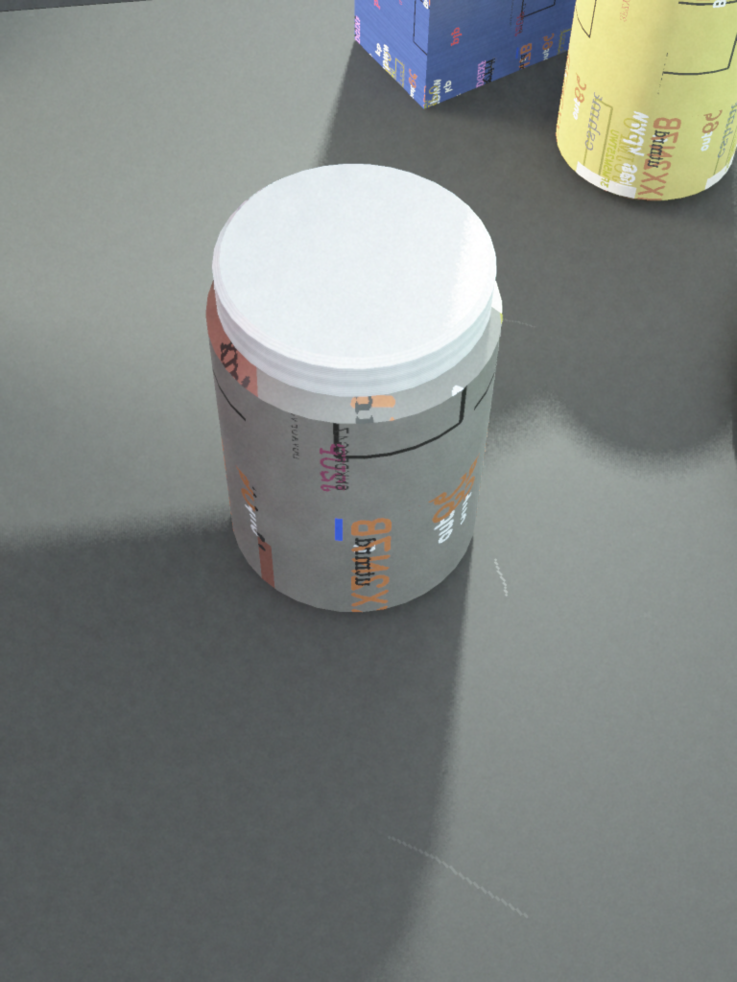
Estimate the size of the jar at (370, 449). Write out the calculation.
True size ≈ 13.7 cm
Edges: (335, 165), (390, 606)
Size in pixels = √((390 − 335)² + (606 − 165)²) = 444 px
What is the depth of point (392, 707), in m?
0.417
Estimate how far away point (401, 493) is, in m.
0.380
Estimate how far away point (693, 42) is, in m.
0.479
